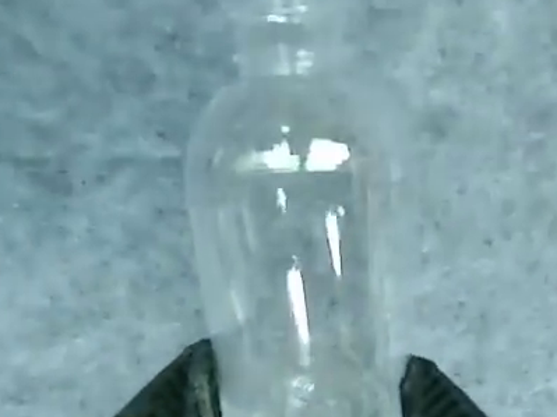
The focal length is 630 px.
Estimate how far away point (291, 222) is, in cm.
12.5
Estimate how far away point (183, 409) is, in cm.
10.5
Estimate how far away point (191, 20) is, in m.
0.121
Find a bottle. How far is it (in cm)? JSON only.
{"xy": [288, 163], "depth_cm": 12.1}
